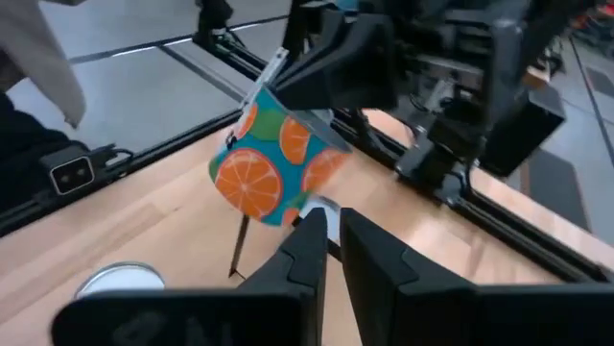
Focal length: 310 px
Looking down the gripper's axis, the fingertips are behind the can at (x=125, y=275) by 5 inches.
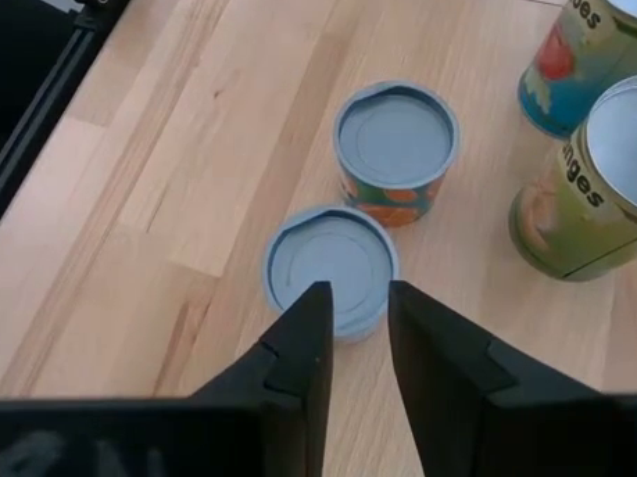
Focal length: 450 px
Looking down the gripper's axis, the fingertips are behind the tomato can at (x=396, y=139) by 6 inches.
